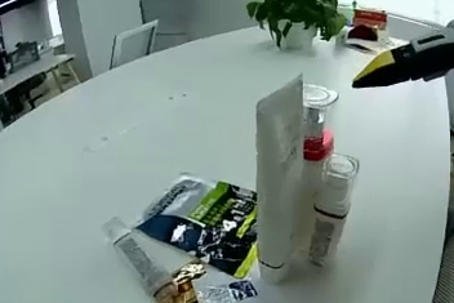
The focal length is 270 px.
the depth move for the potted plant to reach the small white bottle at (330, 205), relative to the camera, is closer
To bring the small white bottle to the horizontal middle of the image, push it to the left.
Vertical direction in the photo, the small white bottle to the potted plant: up.
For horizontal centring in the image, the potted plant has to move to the left.
